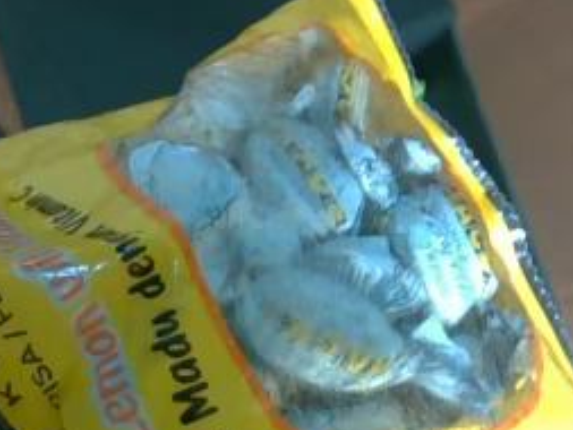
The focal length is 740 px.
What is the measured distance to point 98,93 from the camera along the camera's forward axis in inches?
13.32

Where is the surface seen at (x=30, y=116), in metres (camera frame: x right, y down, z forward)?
(-0.119, -0.047, 0.332)

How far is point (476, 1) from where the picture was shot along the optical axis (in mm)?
453

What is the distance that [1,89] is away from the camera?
1.300ft

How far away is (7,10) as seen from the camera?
36.5 cm

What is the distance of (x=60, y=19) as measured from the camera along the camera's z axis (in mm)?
360

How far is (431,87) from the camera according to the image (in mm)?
386

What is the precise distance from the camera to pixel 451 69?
0.376 meters

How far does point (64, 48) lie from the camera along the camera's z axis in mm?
352

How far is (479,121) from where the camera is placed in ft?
1.225
